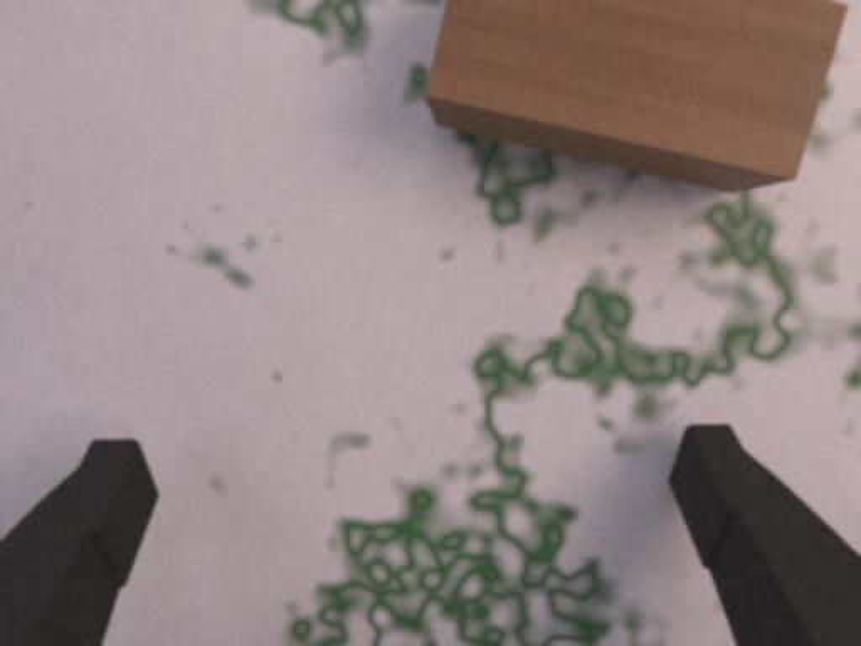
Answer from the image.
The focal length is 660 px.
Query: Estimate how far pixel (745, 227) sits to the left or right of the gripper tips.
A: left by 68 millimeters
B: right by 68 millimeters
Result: B
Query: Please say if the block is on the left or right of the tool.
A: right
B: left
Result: A
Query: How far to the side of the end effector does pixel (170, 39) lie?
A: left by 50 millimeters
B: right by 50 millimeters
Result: A
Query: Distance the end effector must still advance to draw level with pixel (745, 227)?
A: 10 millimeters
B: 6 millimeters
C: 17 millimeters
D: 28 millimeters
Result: D
